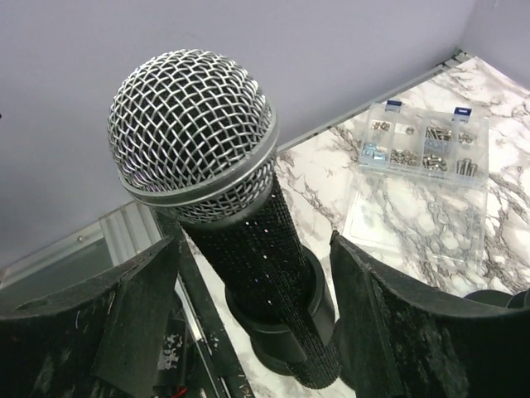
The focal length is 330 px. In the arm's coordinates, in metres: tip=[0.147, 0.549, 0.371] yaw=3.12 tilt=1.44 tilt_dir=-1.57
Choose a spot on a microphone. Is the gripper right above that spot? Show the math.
Microphone: pixel (192, 126)
Spot straight below the gripper: (253, 243)
Error right in the image ≈ -0.006 m
Error up in the image ≈ -0.002 m
Image right, in the arm's axes = (cos(yaw), sin(yaw)) = (cos(3.12), sin(3.12)) = (-1.000, 0.022)
Image up, in the arm's axes = (-sin(yaw), cos(yaw)) = (-0.022, -1.000)
Move = error right · image right + error up · image up = -0.006 · (-1.000, 0.022) + (-0.002) · (-0.022, -1.000) = (0.006, 0.002) m
New position = tip + move = (0.147, 0.549) + (0.006, 0.002) = (0.153, 0.551) m
Length of the move = √(0.006² + 0.002²) = 0.006 m
Lined up (within 0.02 m)? 0.006 < 0.02, so yes
